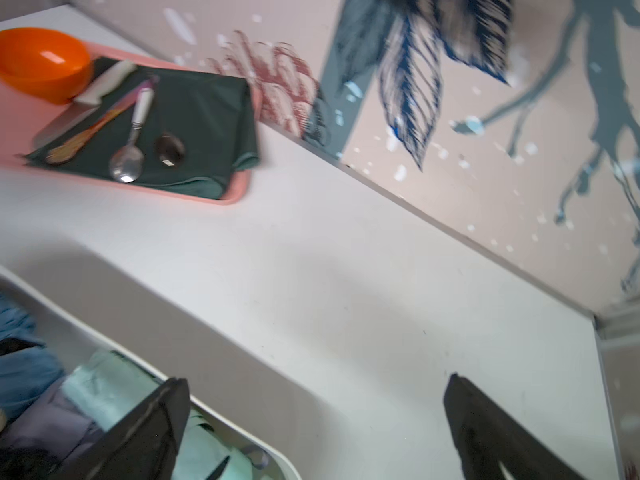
> I'd like the distance from the camera to the surface at (49, 216).
A: 12.0 in
B: 19.0 in
A
> Tell me the distance from the camera to the surface at (367, 380).
A: 12.8 in
B: 27.3 in
A
> Of the two, the surface at (483, 345) and the surface at (16, 317), which one is farther back?
A: the surface at (16, 317)
B: the surface at (483, 345)
B
> What's the straight distance from the surface at (483, 345) over to the surface at (262, 130)?
A: 18.8 in
B: 11.1 in
A
> At what distance from the camera does the surface at (262, 130) appear?
A: 65.4 in
B: 35.1 in
C: 18.9 in
C
> Estimate the distance that separates the surface at (16, 317) and the surface at (241, 359).
A: 4.0 in
B: 7.8 in
B
